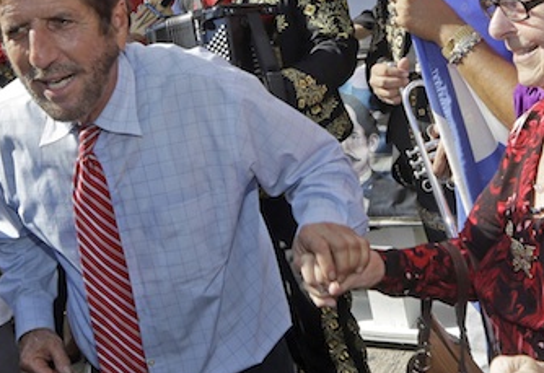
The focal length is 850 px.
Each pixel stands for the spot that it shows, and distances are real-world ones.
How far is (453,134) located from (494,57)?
286 millimetres

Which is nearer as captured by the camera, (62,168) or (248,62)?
(62,168)

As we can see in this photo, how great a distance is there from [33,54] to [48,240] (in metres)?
0.52

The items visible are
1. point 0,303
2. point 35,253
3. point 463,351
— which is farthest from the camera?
point 0,303

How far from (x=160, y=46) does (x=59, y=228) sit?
55cm

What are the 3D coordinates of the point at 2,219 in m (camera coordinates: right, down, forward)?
(-0.76, 0.09, 2.53)

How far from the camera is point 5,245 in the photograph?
2544 millimetres

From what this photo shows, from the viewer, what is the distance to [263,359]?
2263 mm

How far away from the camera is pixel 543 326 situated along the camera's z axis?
5.09ft

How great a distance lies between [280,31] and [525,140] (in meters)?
1.67

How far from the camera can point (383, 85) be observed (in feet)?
9.61

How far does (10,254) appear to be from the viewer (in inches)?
99.6

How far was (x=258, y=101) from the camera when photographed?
2.19m

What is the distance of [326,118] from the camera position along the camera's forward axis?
3.24 meters

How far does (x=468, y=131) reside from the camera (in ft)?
8.06

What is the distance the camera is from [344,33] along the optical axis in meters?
3.21

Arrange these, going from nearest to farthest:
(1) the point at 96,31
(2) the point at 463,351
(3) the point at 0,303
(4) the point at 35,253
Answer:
1. (2) the point at 463,351
2. (1) the point at 96,31
3. (4) the point at 35,253
4. (3) the point at 0,303

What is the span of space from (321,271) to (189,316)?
1.89 ft

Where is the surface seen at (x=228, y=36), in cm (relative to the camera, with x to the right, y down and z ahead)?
(-14, -49, 278)

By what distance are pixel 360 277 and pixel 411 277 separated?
0.35 ft

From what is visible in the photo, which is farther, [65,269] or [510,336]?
[65,269]

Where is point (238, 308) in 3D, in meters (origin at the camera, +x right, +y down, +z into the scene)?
(-0.08, 0.32, 2.28)

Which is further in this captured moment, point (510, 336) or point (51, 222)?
point (51, 222)
